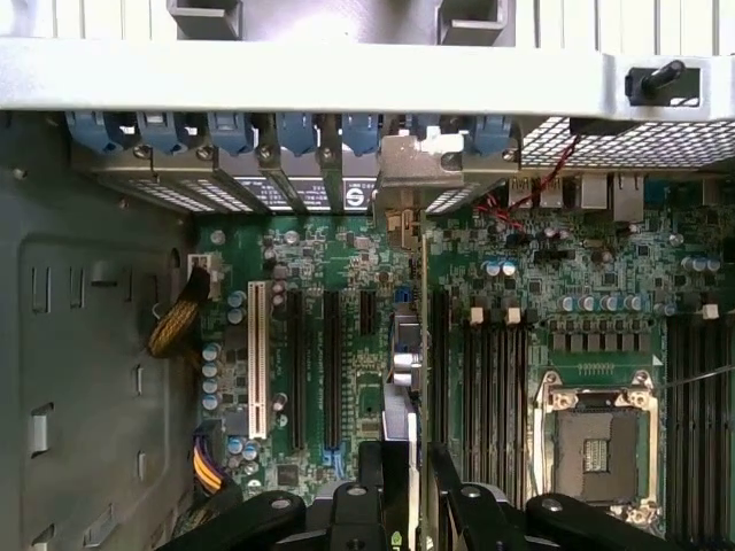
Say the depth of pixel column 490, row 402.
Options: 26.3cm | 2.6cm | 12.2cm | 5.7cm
26.3cm

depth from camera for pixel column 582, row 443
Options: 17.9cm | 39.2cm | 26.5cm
26.5cm

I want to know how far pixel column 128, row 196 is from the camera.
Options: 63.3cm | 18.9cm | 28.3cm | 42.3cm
18.9cm

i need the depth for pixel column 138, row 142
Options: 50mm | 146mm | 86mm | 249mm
146mm

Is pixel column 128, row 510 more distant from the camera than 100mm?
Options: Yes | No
Yes

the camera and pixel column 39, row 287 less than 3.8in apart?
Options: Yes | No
No

